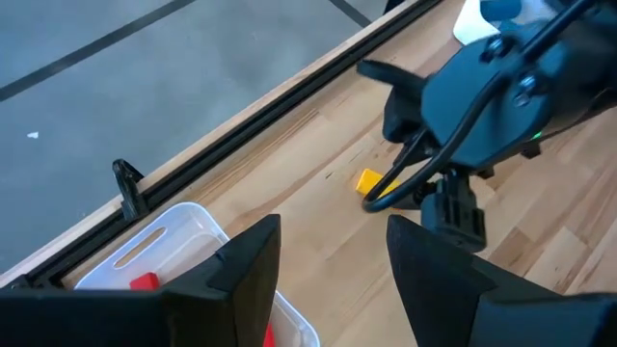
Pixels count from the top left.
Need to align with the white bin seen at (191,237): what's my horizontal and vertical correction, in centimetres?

15.4 left / 14.1 down

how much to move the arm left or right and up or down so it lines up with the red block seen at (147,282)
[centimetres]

18.5 left / 16.3 down

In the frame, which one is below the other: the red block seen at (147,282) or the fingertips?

the red block seen at (147,282)

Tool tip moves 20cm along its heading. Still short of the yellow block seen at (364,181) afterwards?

yep

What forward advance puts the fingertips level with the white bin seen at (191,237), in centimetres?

22.9

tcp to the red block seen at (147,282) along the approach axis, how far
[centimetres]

17.4

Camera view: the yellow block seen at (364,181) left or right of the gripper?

right

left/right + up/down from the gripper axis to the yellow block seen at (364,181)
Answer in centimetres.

5.9 right / 8.8 down

